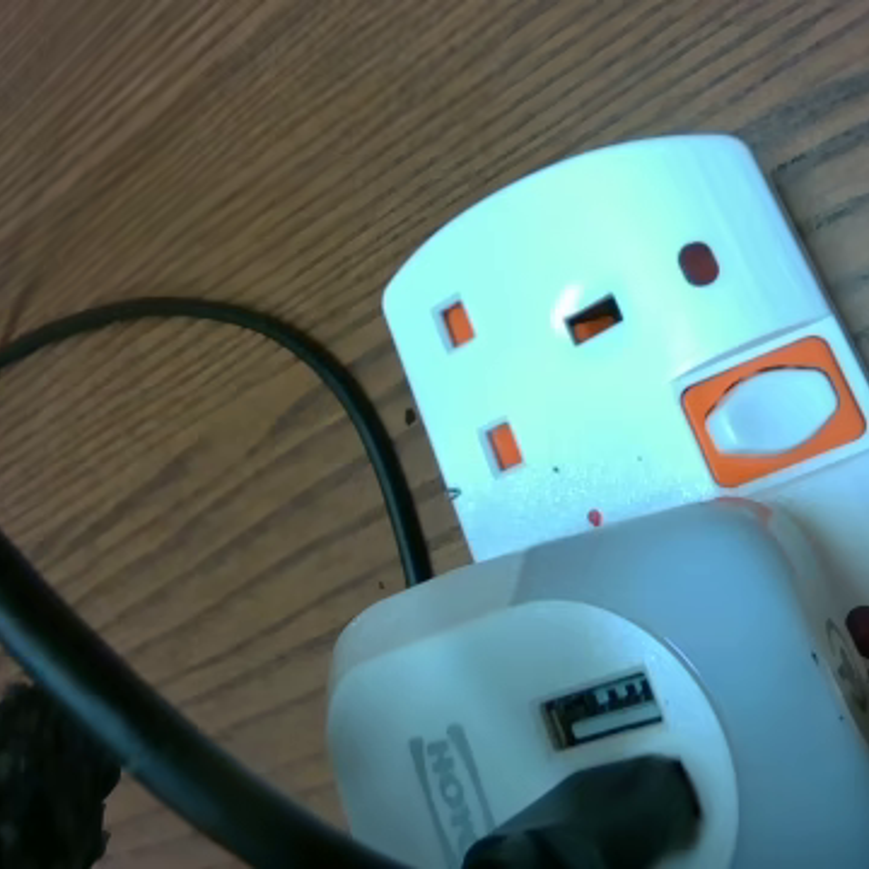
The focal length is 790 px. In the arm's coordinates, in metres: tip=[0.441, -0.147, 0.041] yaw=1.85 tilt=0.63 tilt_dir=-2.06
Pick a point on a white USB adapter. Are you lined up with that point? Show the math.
White USB adapter: at (532, 689)
Going straight down, the gripper lands at: (498, 718)
Gap right in the picture ~ 0.008 m
Gap up in the picture ~ 0.007 m
Picture right, in the arm's axes = (cos(yaw), sin(yaw)) = (cos(1.85), sin(1.85)) = (-0.276, 0.961)
Picture up, in the arm's axes = (-sin(yaw), cos(yaw)) = (-0.961, -0.276)
Move = gap right * picture right + gap up * picture up = 0.008 * (-0.276, 0.961) + 0.007 * (-0.961, -0.276) = (-0.009, 0.006) m
New position = tip + move = (0.441, -0.147) + (-0.009, 0.006) = (0.432, -0.141) m
Distance to move = sqrt((-0.009)**2 + 0.006**2) = 0.011 m
Lined up (within 0.02 m)? 0.011 < 0.02, so yes
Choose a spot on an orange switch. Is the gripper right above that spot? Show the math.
Orange switch: at (773, 411)
Going straight down, the gripper lands at: (498, 718)
Gap right in the picture ~ 0.028 m
Gap up in the picture ~ 0.038 m
Picture right, in the arm's axes = (cos(yaw), sin(yaw)) = (cos(1.85), sin(1.85)) = (-0.276, 0.961)
Picture up, in the arm's axes = (-sin(yaw), cos(yaw)) = (-0.961, -0.276)
Move = gap right * picture right + gap up * picture up = 0.028 * (-0.276, 0.961) + 0.038 * (-0.961, -0.276) = (-0.044, 0.016) m
New position = tip + move = (0.441, -0.147) + (-0.044, 0.016) = (0.397, -0.131) m
Distance to move = sqrt((-0.044)**2 + 0.016**2) = 0.047 m
Lined up (within 0.02 m)? 0.047 >= 0.02, so no
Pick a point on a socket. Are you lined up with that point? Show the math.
Socket: at (604, 269)
Going straight down, the gripper lands at: (498, 718)
Gap right in the picture ~ 0.003 m
Gap up in the picture ~ 0.059 m
Picture right, in the arm's axes = (cos(yaw), sin(yaw)) = (cos(1.85), sin(1.85)) = (-0.276, 0.961)
Picture up, in the arm's axes = (-sin(yaw), cos(yaw)) = (-0.961, -0.276)
Move = gap right * picture right + gap up * picture up = 0.003 * (-0.276, 0.961) + 0.059 * (-0.961, -0.276) = (-0.058, -0.013) m
New position = tip + move = (0.441, -0.147) + (-0.058, -0.013) = (0.383, -0.160) m
Distance to move = sqrt((-0.058)**2 + (-0.013)**2) = 0.059 m
Lined up (within 0.02 m)? 0.059 >= 0.02, so no
